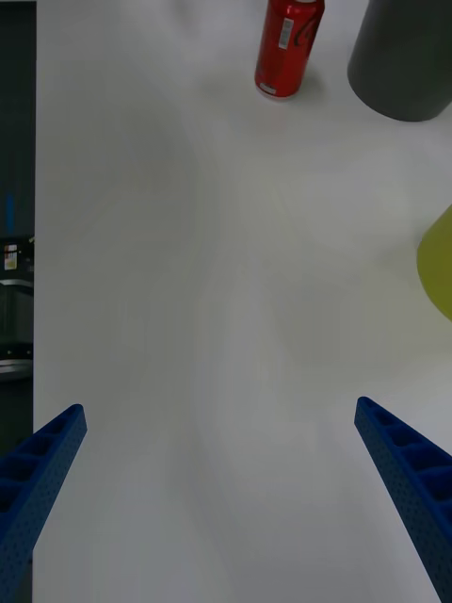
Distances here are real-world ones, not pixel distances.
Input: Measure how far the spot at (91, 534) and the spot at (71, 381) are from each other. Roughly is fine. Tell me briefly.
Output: Best guess: 12 centimetres.
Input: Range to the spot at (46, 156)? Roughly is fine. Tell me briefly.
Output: 39 centimetres or so.
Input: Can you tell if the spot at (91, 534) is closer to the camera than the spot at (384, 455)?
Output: No.
